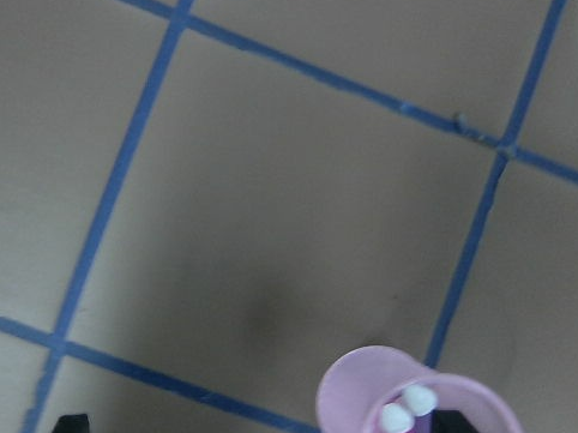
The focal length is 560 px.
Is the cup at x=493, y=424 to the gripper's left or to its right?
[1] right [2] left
[1] right
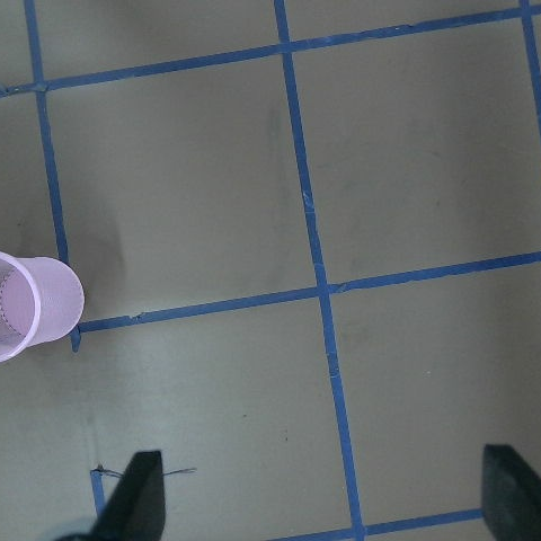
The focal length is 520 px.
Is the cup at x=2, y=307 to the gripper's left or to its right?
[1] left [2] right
[1] left
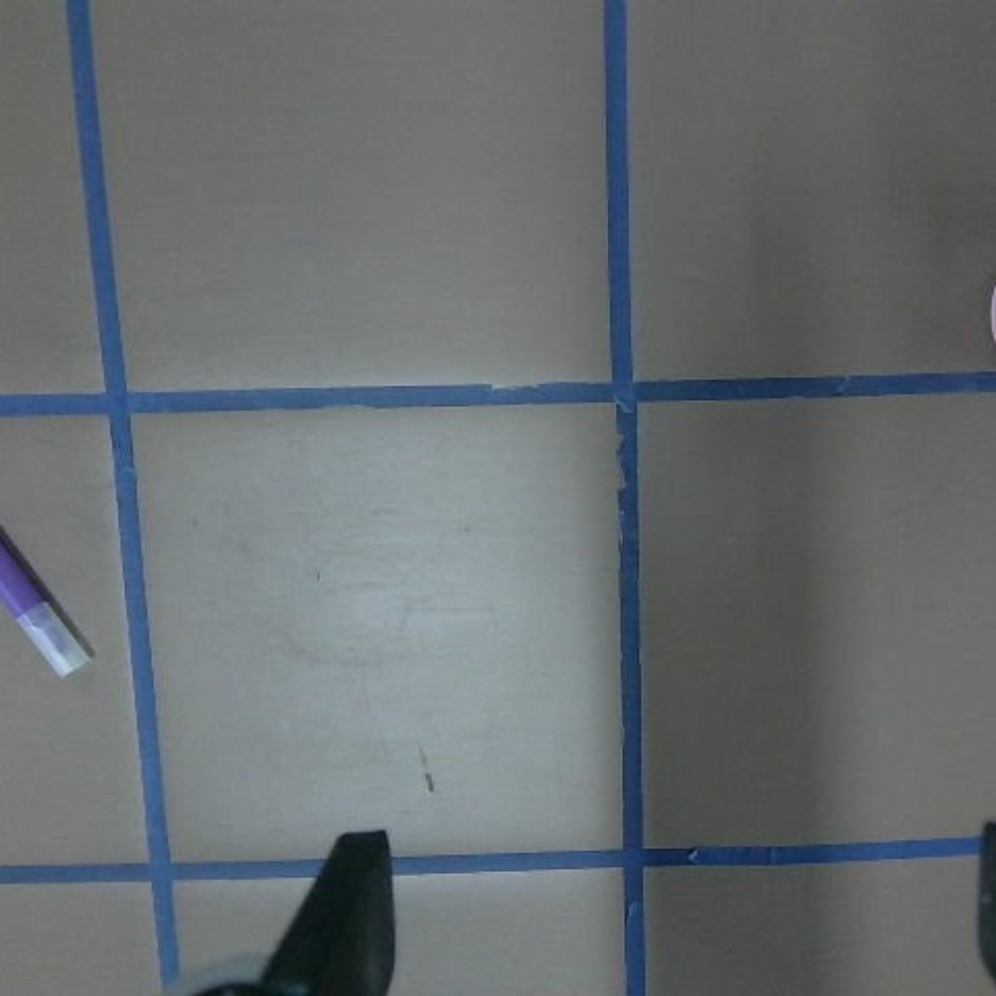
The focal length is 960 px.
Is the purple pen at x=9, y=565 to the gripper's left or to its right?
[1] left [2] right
[1] left
